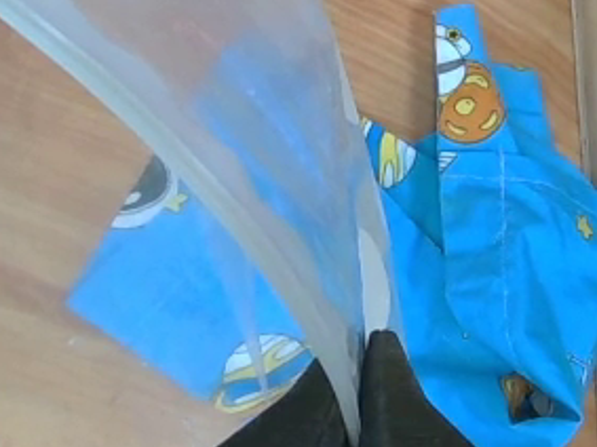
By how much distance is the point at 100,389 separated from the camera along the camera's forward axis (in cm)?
33.9

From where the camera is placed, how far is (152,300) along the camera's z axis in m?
0.336

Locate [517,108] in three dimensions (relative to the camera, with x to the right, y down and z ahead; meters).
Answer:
(0.105, -0.055, 0.384)

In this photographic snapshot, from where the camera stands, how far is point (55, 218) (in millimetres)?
338

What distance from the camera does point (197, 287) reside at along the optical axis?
1.124 feet

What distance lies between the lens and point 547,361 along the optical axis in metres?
0.308

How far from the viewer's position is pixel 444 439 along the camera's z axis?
92 mm

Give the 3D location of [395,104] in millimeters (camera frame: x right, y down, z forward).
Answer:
(45, -55, 376)

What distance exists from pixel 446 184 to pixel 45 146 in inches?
6.39

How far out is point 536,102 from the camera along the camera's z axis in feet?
1.273

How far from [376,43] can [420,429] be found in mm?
301

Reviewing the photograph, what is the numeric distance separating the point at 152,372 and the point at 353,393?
0.808ft

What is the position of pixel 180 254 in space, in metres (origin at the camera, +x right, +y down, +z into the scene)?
(-0.047, 0.013, 0.344)

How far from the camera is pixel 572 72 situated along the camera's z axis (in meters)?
0.401

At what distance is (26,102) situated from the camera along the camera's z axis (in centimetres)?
33.7

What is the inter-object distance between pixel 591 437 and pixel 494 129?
0.168 metres
